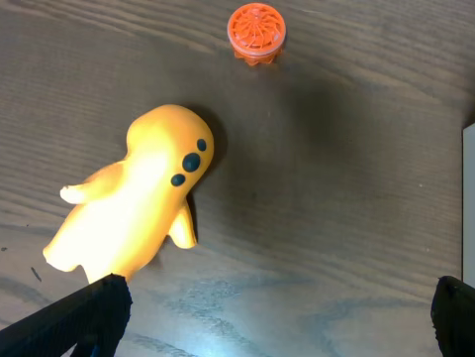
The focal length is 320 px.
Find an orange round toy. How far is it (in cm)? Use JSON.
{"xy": [255, 23], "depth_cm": 28.2}
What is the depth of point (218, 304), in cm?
25.6
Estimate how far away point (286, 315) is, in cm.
25.8
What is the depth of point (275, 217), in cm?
27.3
